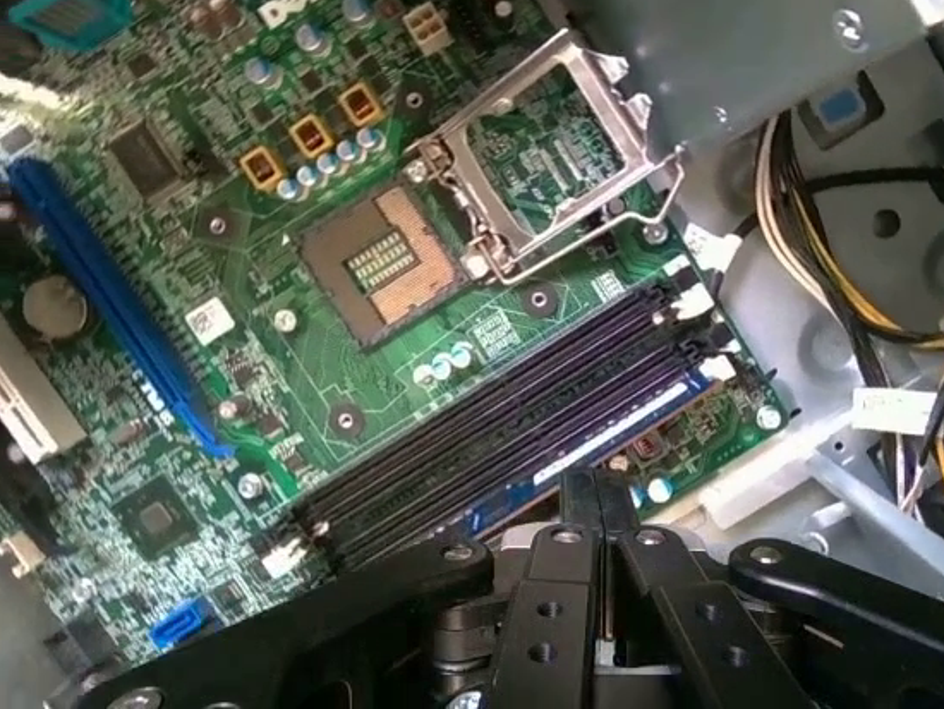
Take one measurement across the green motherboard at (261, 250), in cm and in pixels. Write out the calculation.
Real size ≈ 15.7 cm
Edges: (87, 52), (413, 424)
Size in the image = √((413 − 87)² + (424 − 52)²) = 495 px
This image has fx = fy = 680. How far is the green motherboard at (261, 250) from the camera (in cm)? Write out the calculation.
Distance = focal length × real size / size in the image = 680 × 15.7 / 495 = 21.6 cm
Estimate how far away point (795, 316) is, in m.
0.234
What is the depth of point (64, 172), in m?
0.215
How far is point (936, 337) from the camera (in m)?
0.208
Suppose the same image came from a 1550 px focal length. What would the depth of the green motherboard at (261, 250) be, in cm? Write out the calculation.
Distance = focal length × real size / size in the image = 1550 × 15.7 / 495 = 49.2 cm
